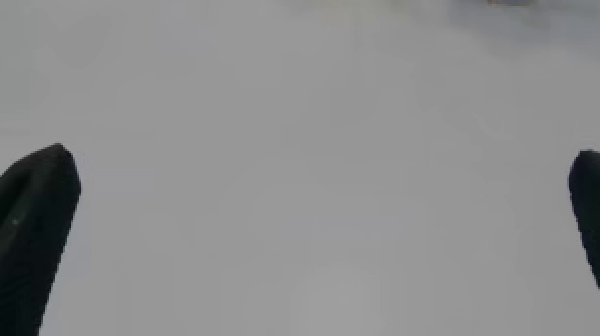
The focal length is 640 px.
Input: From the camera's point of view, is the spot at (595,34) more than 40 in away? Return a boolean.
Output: false
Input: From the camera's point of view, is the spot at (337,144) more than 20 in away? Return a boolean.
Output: false
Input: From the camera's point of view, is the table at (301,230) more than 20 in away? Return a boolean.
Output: false
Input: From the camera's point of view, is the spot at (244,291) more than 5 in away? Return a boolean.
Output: true
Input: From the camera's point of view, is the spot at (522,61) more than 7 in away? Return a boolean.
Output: true
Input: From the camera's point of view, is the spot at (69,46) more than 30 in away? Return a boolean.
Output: false
